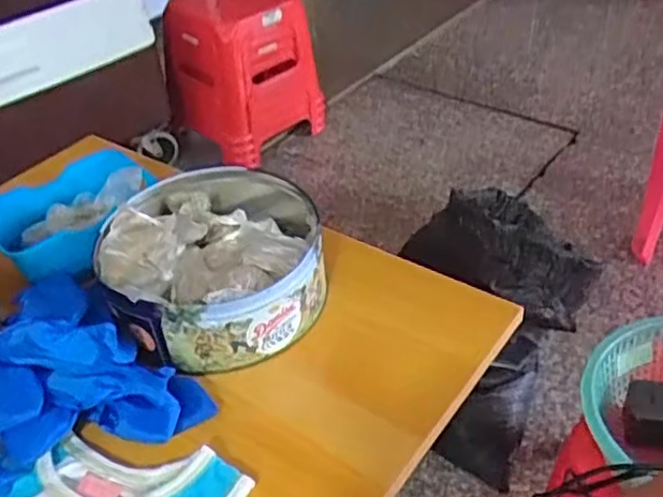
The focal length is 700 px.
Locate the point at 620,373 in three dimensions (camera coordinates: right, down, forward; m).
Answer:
(0.307, 0.133, 0.741)

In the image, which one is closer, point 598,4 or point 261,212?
point 261,212

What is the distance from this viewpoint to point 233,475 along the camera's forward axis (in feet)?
1.56

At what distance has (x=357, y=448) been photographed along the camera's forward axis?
0.50 m

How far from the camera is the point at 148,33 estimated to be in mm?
1358

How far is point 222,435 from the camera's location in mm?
507

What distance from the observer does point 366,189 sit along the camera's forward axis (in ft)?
4.92

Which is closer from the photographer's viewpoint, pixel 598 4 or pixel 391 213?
pixel 391 213

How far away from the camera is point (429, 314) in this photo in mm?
578

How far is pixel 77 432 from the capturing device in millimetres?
519

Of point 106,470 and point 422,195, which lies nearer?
point 106,470

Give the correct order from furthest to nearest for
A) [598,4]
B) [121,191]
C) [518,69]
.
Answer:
[598,4] → [518,69] → [121,191]

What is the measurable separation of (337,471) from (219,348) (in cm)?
13.2

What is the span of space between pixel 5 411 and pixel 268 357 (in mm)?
194

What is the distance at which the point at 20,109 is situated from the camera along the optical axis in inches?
51.04

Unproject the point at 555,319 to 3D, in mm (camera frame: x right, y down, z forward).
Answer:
(307, 98, 961)

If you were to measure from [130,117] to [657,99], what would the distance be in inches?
50.80

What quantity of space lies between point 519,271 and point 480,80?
97.1cm

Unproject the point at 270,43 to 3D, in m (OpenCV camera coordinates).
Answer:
(-0.126, -0.427, 1.452)

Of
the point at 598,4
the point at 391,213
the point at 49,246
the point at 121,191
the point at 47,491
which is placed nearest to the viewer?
the point at 47,491

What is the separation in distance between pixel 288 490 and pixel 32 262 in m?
0.30

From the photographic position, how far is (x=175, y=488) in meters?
0.47

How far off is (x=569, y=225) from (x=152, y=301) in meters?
1.01
